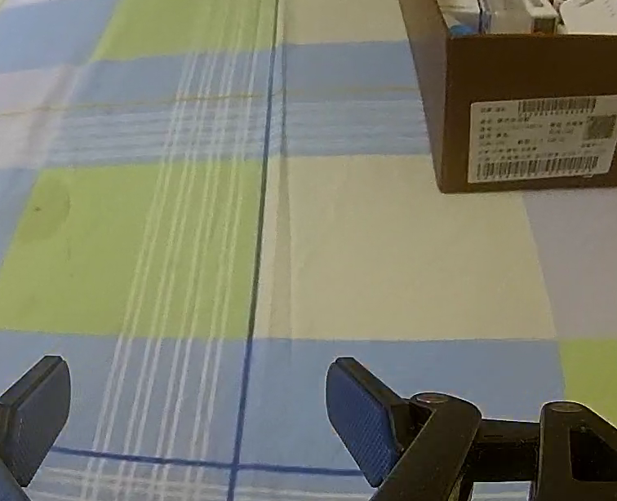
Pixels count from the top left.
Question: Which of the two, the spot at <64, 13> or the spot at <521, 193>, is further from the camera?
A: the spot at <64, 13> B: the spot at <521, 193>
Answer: A

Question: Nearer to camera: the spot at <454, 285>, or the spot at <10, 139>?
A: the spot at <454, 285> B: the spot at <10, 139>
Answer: A

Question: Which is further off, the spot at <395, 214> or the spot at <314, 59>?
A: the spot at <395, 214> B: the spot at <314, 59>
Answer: B

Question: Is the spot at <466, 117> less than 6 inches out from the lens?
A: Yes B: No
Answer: B

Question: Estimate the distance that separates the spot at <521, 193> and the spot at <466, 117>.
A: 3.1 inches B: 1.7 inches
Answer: A

